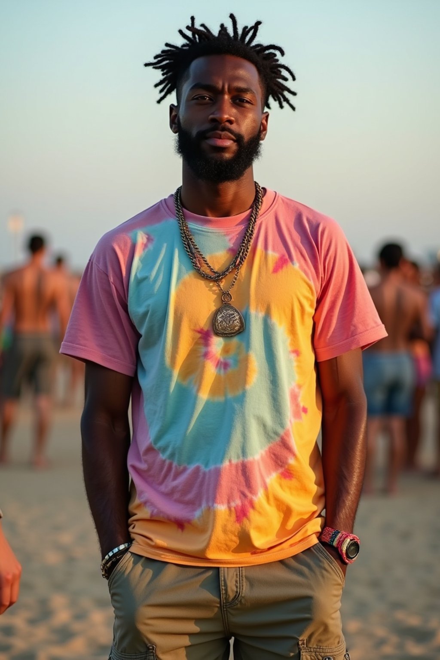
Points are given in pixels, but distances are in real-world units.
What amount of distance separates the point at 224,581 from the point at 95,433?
0.59 metres

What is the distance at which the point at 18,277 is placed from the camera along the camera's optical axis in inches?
395

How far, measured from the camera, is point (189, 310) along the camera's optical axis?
8.45 feet

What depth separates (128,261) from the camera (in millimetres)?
2648

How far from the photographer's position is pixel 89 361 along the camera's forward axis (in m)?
2.68

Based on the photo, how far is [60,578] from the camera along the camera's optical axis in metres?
6.00

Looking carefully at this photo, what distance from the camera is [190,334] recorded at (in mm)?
2562

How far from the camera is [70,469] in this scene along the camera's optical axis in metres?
9.98

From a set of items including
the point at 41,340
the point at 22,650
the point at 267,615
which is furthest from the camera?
the point at 41,340

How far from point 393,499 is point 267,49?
6.36 m

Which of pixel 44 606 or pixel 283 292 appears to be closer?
pixel 283 292

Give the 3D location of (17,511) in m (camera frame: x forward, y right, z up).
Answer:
(7.88, -1.81, -1.63)

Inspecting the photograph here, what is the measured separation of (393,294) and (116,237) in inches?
241

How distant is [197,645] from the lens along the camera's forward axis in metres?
2.53

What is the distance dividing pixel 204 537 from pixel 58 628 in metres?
2.96

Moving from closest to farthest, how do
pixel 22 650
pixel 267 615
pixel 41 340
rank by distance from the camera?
pixel 267 615
pixel 22 650
pixel 41 340

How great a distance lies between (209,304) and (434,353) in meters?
7.24

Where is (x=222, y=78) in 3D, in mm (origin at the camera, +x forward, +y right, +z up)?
(2689, 9, 768)

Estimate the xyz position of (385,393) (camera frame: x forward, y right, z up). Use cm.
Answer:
(850, 160, -62)

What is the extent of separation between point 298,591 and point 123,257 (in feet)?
3.59

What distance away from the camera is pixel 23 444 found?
11664mm

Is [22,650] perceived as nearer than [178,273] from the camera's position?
No

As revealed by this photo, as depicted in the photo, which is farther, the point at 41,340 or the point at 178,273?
the point at 41,340
